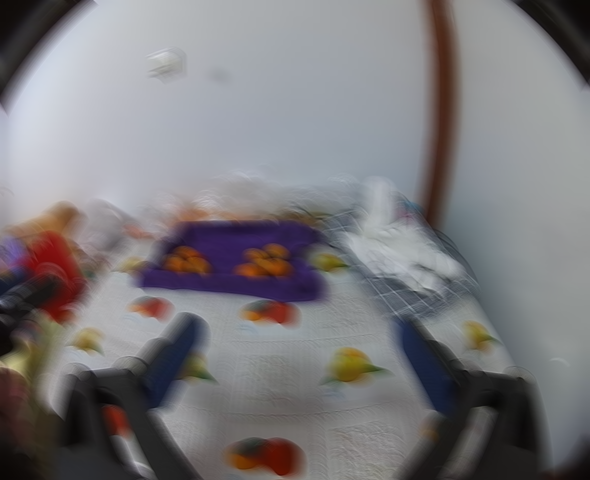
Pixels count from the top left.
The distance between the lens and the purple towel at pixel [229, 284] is 39.9 centimeters.
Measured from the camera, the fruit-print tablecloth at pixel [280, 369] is 28.8 centimeters away.
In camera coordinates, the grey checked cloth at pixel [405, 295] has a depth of 36.3 centimeters.
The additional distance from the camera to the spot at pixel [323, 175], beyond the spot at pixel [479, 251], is 18.9 centimeters.
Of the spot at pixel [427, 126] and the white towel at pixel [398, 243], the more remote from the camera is the spot at pixel [427, 126].
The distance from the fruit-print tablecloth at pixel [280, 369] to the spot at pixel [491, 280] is 50.0 centimeters.
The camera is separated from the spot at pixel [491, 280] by 38.9 centimeters.
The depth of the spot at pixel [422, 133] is 54.2 centimeters.
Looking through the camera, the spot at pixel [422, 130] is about 53.6 centimeters away.
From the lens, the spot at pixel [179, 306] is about 38.2 centimeters away.
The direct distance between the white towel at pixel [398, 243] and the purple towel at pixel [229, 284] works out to 32.1 centimeters.
